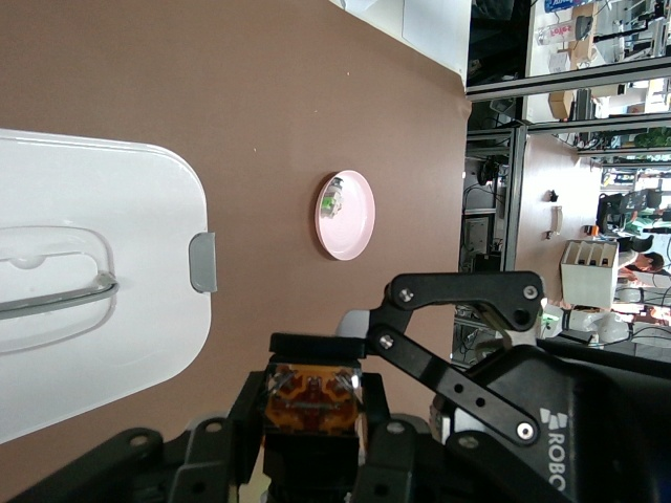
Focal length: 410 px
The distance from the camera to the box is 13.5 inches.
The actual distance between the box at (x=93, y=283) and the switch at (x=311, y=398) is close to 11.5 inches.
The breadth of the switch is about 1.2 inches.
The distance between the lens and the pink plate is 32.8 inches.
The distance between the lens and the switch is 5.2 inches.
